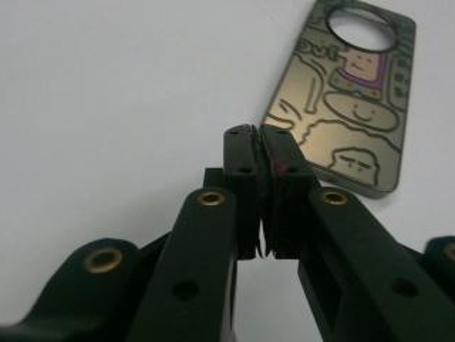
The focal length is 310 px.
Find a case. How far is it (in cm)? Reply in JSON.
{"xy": [351, 93], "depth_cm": 19.0}
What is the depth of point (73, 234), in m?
0.139
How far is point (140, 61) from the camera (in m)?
0.197
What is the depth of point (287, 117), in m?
0.174
